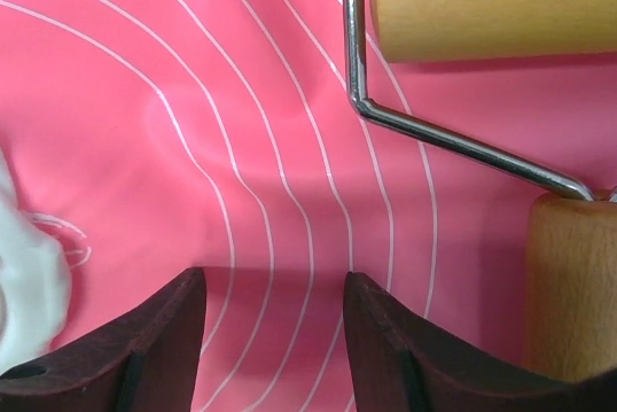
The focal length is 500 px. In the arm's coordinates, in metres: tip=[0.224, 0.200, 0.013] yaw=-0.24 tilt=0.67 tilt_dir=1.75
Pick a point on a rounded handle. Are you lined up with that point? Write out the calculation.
Rounded handle: at (600, 242)
Where the gripper would land if it went straight down: (274, 282)
Gap right in the image ≈ 0.078 m
Gap up in the image ≈ 0.026 m
Image right, in the arm's axes = (cos(yaw), sin(yaw)) = (cos(-0.24), sin(-0.24)) = (0.971, -0.238)
Image up, in the arm's axes = (-sin(yaw), cos(yaw)) = (0.238, 0.971)
Move = gap right · image right + gap up · image up = 0.078 · (0.971, -0.238) + 0.026 · (0.238, 0.971) = (0.082, 0.007) m
New position = tip + move = (0.224, 0.200) + (0.082, 0.007) = (0.306, 0.207) m
Distance to move = √(0.082² + 0.007²) = 0.082 m
Lined up (within 0.02 m)? 0.082 ≥ 0.02, so no
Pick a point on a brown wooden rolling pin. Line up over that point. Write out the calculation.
Brown wooden rolling pin: at (468, 1)
Where the gripper would land if it went straight down: (274, 282)
Gap right in the image ≈ 0.046 m
Gap up in the image ≈ 0.072 m
Image right, in the arm's axes = (cos(yaw), sin(yaw)) = (cos(-0.24), sin(-0.24)) = (0.971, -0.238)
Image up, in the arm's axes = (-sin(yaw), cos(yaw)) = (0.238, 0.971)
Move = gap right · image right + gap up · image up = 0.046 · (0.971, -0.238) + 0.072 · (0.238, 0.971) = (0.062, 0.059) m
New position = tip + move = (0.224, 0.200) + (0.062, 0.059) = (0.286, 0.259) m
Distance to move = √(0.062² + 0.059²) = 0.086 m
Already lined up (within 0.02 m)? 0.086 ≥ 0.02, so no
